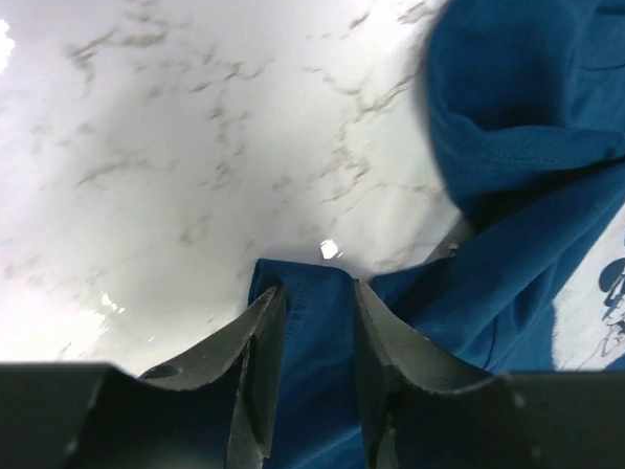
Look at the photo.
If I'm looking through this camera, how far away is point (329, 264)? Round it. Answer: 16 centimetres
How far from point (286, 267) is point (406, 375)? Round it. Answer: 8 centimetres
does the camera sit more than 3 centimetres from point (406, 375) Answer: Yes
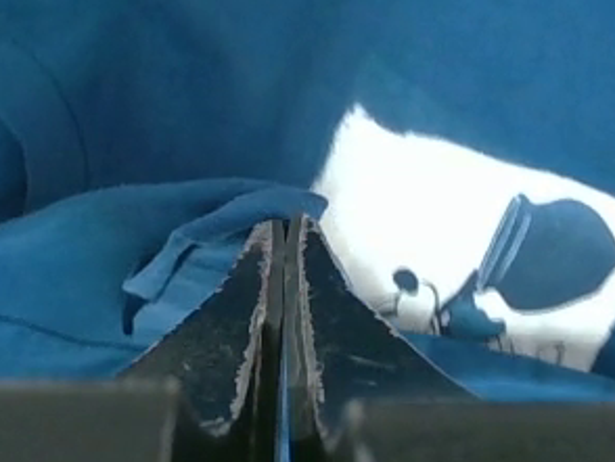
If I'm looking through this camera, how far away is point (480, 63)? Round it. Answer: 32 centimetres
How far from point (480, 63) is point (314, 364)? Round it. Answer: 25 centimetres
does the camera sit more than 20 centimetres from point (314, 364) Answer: No
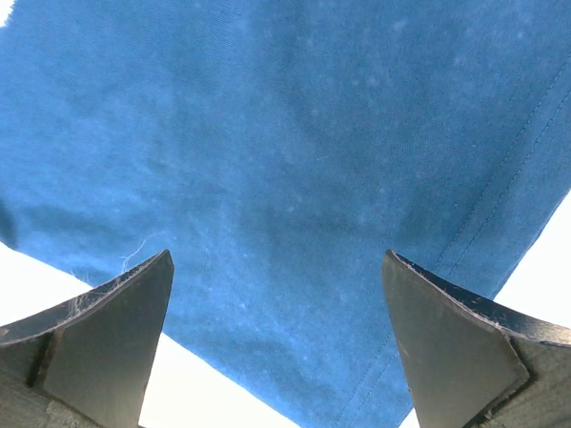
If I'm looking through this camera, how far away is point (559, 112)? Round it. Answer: 13 centimetres
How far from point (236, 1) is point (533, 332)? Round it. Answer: 15 centimetres
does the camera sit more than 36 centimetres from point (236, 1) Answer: No
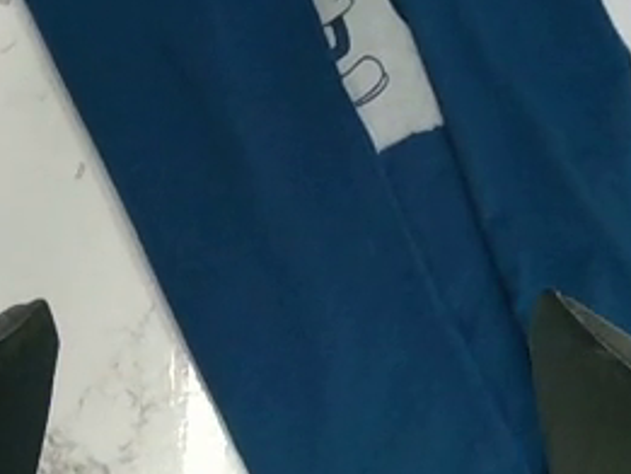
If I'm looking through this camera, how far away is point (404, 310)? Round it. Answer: 37 centimetres
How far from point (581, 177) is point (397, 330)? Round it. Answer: 11 centimetres
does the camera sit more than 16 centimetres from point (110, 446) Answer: Yes
